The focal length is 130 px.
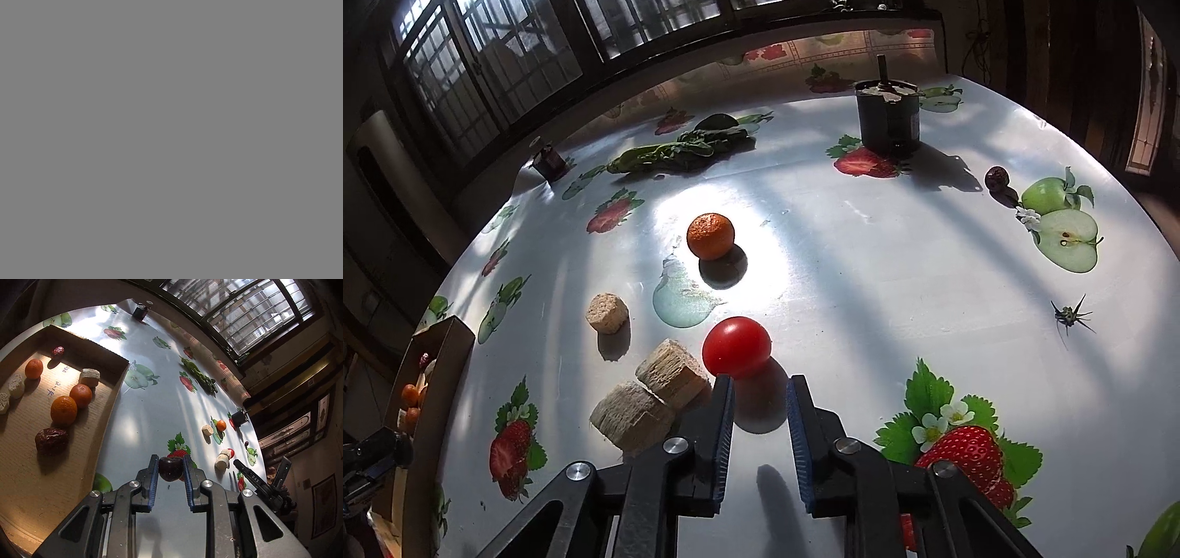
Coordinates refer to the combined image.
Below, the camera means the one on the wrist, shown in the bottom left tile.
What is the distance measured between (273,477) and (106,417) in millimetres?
4007

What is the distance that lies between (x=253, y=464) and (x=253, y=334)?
1.384 meters

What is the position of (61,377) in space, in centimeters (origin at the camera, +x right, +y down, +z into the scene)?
(-16.6, -7.0, 14.0)

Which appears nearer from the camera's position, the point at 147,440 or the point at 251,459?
the point at 147,440

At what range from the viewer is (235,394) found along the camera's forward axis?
0.712 m

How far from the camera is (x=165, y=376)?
32.8 cm

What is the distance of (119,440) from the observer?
0.174 m

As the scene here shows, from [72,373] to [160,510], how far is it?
0.248 meters

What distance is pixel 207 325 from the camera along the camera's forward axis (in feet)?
3.284

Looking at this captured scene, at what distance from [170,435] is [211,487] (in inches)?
6.84

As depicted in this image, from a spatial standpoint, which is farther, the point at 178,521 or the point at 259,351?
the point at 259,351

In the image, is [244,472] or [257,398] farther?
[257,398]

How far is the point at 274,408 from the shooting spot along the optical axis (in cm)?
115.6

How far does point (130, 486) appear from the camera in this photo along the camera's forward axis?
7.6 cm

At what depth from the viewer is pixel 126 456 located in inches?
6.72

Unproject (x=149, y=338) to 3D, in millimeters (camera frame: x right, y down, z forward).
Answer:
(-73, -290, 381)

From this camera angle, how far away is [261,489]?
200 millimetres
